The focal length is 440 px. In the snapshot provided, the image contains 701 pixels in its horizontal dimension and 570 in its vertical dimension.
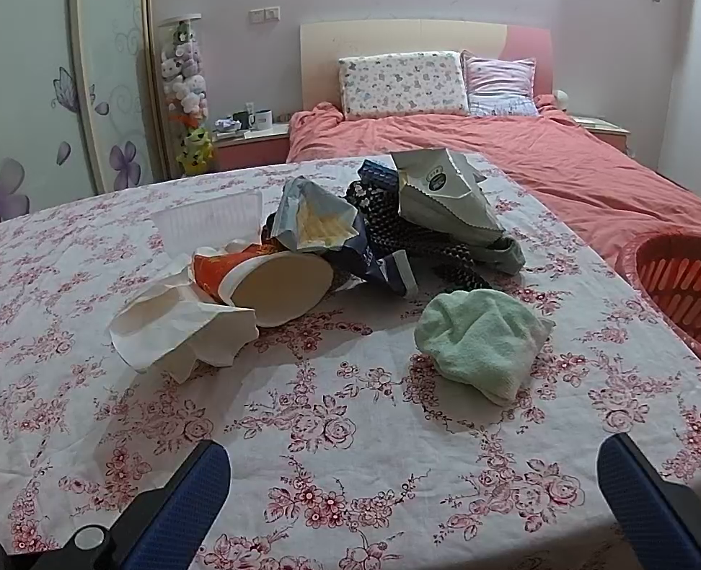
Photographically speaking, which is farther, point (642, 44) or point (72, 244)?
point (642, 44)

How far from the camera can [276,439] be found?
0.722ft

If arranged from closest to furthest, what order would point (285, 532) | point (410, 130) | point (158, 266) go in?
point (285, 532)
point (158, 266)
point (410, 130)

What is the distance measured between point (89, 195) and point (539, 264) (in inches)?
75.28

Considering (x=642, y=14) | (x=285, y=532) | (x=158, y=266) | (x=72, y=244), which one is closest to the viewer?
(x=285, y=532)

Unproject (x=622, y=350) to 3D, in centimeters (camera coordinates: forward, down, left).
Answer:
(25.3, 4.2, -17.9)

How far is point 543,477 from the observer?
0.601 feet

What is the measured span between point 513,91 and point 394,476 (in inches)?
101.89

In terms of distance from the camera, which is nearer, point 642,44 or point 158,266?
point 158,266

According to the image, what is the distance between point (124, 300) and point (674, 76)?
3676mm

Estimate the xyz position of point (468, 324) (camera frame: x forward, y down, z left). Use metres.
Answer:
(0.243, 0.022, -0.066)

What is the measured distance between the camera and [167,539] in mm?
76

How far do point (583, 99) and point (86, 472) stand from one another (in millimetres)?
3205

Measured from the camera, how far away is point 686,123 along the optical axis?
7.948 feet

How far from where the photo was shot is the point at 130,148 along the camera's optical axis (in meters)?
2.063

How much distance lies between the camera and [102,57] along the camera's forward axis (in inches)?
65.16

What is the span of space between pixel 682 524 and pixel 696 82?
353.0 cm

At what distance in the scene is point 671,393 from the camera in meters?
0.214

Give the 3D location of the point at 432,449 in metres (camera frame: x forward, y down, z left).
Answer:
(0.206, 0.081, -0.039)

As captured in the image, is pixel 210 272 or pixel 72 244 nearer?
pixel 210 272

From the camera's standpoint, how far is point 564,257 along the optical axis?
0.364 m

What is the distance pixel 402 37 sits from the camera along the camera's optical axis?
2.251 meters

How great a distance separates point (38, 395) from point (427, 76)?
2394 mm
